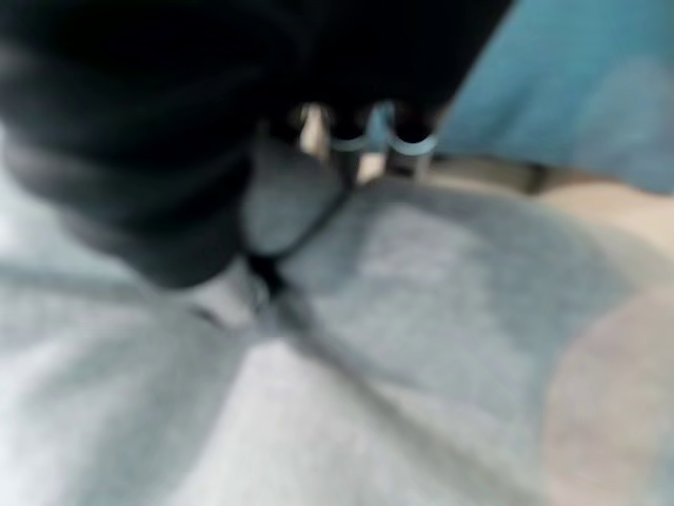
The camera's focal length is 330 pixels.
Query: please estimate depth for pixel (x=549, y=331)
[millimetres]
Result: 84 mm.
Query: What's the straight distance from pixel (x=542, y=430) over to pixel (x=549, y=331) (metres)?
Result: 0.02 m.
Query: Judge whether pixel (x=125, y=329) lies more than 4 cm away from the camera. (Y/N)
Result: Y.
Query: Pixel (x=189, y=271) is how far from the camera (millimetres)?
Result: 74 mm.
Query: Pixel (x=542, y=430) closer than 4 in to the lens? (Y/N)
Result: Y.
